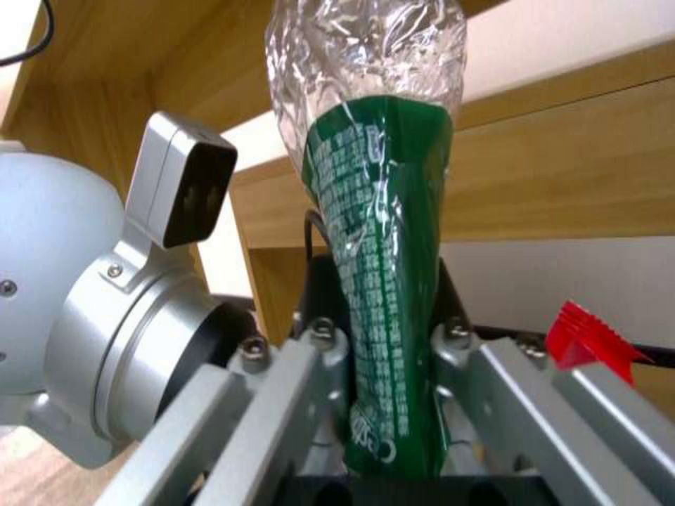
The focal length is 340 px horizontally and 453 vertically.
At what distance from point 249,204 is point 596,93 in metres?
0.404

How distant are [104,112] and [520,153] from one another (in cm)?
113.1

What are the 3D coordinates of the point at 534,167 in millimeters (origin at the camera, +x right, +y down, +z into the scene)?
(154, -50, 267)

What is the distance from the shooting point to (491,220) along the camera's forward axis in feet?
0.982

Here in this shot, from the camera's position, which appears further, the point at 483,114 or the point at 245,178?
the point at 245,178

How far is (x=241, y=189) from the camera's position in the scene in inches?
19.50

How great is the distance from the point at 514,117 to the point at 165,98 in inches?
43.13

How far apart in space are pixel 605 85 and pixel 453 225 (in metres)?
0.137

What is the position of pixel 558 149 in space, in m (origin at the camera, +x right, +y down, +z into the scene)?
(0.164, -0.058, 0.254)

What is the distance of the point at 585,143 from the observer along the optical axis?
0.243 meters

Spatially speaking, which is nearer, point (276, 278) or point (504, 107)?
point (504, 107)

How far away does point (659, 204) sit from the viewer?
22.6cm

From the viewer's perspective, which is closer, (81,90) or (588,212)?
(588,212)

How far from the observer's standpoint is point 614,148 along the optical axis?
0.764 feet

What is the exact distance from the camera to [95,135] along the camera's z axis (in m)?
0.978

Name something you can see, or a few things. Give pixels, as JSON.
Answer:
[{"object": "bottle", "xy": [380, 281]}]

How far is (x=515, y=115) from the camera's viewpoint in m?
0.267

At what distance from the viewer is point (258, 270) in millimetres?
523
